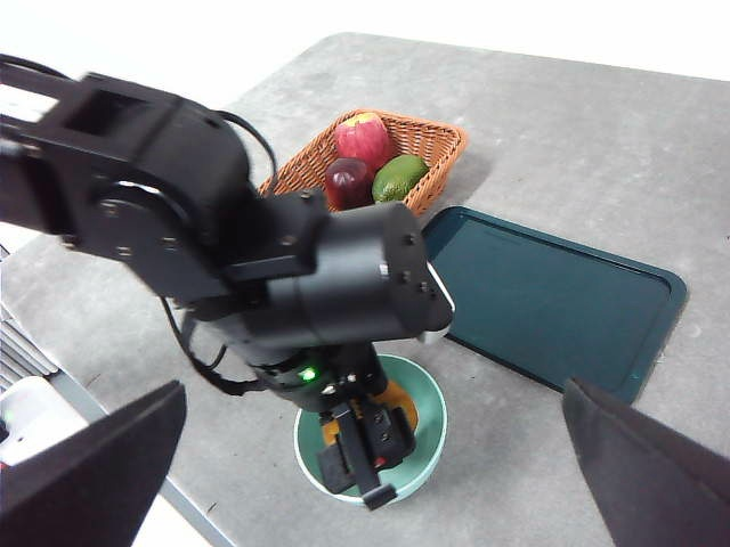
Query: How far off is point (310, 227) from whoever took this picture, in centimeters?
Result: Approximately 22.4 cm.
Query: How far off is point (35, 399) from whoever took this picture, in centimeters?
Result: Approximately 53.7 cm.
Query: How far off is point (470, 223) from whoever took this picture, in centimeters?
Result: Approximately 58.8 cm.
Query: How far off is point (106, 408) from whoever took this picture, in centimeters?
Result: Approximately 52.1 cm.
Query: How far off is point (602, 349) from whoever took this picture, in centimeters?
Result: Approximately 45.1 cm.
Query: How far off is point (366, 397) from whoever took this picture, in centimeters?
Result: Approximately 32.8 cm.
